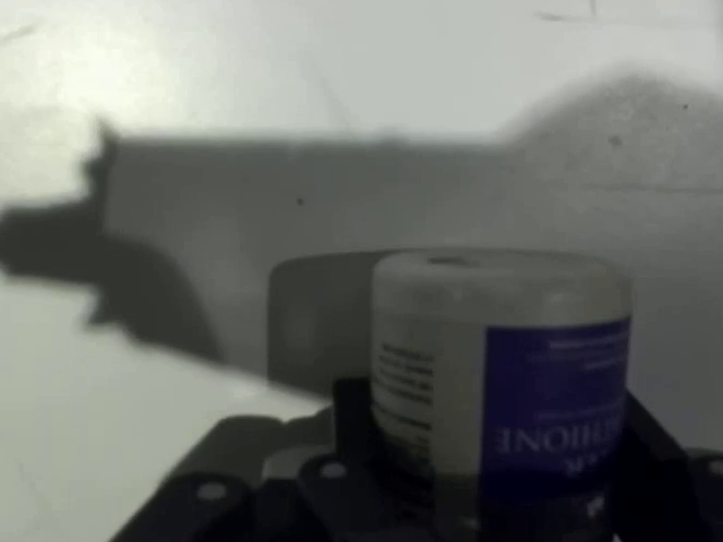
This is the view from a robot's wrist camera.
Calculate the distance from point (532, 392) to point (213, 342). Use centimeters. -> The actual distance between point (532, 392) and point (213, 342) is close to 6.9 centimeters.
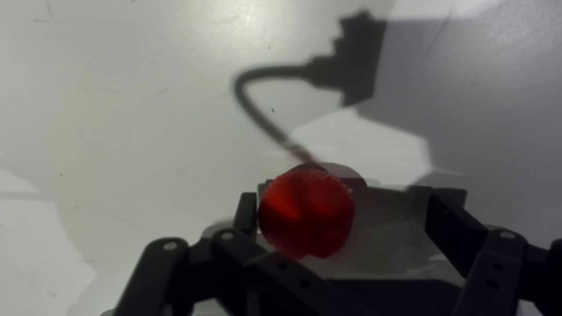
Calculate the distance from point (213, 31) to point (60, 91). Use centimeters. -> The actual distance between point (213, 31) and point (60, 91) is close to 9.8 centimeters.
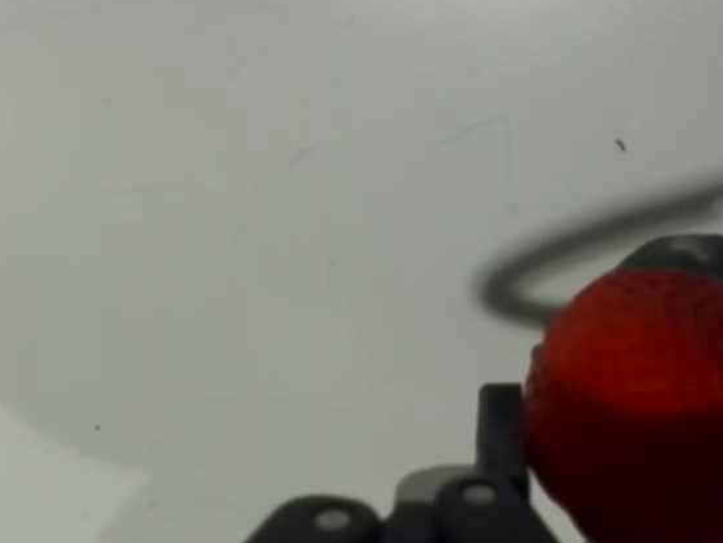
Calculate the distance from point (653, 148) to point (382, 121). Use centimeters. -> The actual distance between point (653, 148) and point (382, 121) is close to 4.8 centimeters.
